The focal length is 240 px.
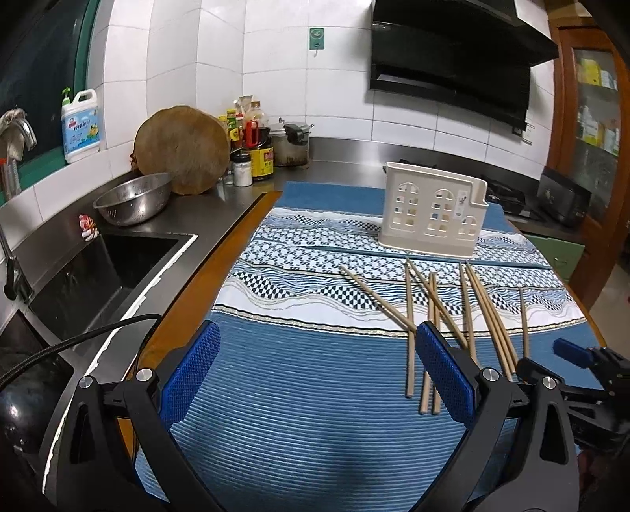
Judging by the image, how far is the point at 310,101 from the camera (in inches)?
39.69

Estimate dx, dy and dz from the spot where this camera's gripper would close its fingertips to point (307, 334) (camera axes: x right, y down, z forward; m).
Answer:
(-0.012, 0.057, 0.141)

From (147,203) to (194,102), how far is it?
0.425 m

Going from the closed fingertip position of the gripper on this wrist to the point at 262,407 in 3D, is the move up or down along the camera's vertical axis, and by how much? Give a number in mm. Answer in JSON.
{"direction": "down", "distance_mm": 109}

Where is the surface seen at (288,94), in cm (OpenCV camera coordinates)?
(-14.4, -78.0, 99.5)

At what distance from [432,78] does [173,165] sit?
1.145 metres

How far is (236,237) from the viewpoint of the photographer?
460 mm

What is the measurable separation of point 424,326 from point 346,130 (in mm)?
1166

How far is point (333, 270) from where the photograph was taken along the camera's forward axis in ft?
1.209

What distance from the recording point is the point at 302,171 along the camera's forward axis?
952mm

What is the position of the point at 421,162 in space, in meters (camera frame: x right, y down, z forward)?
(0.522, -0.465, 1.085)

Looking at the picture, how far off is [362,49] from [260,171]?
31.24 inches

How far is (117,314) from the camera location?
275 millimetres

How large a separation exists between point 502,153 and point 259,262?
4.615ft

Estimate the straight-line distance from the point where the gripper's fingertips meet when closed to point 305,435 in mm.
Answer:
131

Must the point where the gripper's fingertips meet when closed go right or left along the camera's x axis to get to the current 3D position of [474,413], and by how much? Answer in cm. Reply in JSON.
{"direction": "right", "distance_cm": 4.9}

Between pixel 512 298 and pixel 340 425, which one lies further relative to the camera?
pixel 512 298

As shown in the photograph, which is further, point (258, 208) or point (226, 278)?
point (258, 208)

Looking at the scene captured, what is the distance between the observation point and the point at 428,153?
1.054 m

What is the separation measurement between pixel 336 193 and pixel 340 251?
0.902 ft

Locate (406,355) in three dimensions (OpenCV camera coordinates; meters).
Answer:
(0.100, 0.113, 0.245)

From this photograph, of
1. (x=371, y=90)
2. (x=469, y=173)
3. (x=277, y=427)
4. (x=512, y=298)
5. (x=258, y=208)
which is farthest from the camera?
(x=469, y=173)

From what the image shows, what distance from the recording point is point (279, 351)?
250 millimetres

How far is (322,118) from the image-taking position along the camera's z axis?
1052 millimetres

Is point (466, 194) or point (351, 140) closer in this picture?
point (466, 194)

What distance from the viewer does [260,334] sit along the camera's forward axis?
0.268 metres

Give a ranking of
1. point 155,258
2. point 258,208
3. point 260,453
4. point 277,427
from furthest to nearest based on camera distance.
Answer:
1. point 258,208
2. point 155,258
3. point 277,427
4. point 260,453
